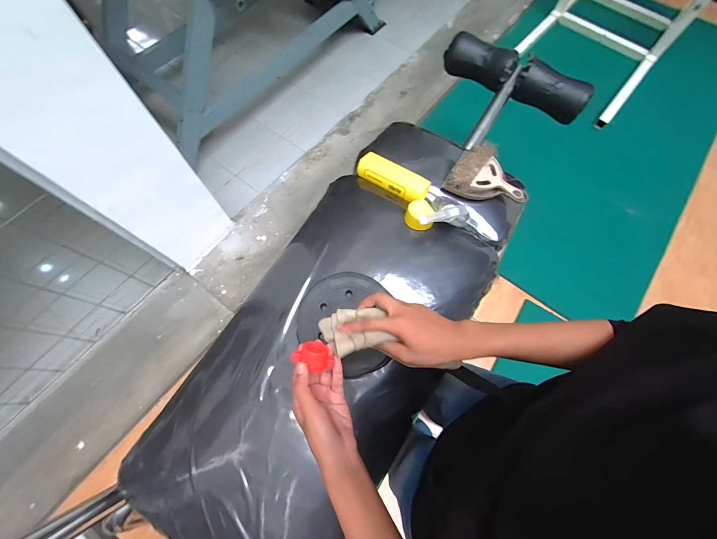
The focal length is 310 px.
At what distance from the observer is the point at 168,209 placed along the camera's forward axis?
1103 millimetres

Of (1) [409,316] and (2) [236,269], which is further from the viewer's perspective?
(2) [236,269]

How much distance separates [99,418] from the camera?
1.164 meters

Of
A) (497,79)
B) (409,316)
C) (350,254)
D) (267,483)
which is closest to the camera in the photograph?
(409,316)

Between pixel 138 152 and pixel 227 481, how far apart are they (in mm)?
888

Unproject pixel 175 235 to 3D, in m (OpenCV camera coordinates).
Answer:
(-0.714, -0.130, 1.193)

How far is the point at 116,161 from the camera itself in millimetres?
861

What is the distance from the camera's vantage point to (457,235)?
75.2cm

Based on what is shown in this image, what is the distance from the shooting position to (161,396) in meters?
1.185

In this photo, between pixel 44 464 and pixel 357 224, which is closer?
pixel 357 224

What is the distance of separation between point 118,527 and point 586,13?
3272 millimetres

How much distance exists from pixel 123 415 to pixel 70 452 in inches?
7.73

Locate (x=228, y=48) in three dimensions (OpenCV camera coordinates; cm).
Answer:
(-95.2, -161.7, 224.7)

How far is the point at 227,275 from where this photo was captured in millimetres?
1320

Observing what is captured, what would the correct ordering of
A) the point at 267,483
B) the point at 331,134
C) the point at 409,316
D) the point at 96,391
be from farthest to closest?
1. the point at 331,134
2. the point at 96,391
3. the point at 267,483
4. the point at 409,316

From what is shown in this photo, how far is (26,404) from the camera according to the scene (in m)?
1.197

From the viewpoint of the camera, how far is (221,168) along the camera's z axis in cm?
184.2

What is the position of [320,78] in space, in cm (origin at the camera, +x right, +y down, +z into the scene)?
(-26.5, -132.8, 213.8)

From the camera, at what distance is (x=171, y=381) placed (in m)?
1.207

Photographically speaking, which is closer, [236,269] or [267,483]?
[267,483]

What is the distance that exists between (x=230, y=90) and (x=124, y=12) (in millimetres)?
633

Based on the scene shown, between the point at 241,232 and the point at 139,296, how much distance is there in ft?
1.664

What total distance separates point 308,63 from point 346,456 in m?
2.514
